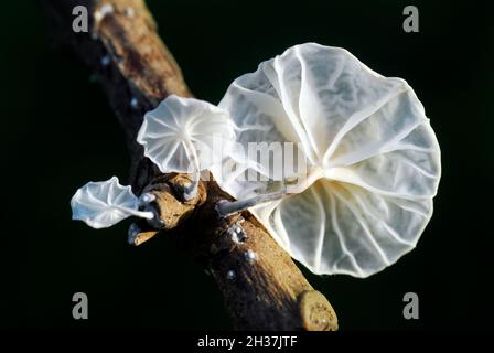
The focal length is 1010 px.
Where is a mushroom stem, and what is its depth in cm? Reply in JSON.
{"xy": [247, 203], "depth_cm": 8.2}
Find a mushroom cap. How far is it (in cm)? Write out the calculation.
Location: (340, 158)
Opposite edges: (280, 56), (393, 261)
Size in pixels = sqrt((393 - 280)^2 + (261 - 56)^2) = 234 px
Physical size ≈ 1.9 cm
Depth = focal length * physical size / size in pixels = 1010 * 1.9 / 234 = 8.2 cm
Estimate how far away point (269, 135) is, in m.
0.085
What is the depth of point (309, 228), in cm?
8.5
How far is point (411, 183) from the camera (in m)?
0.083
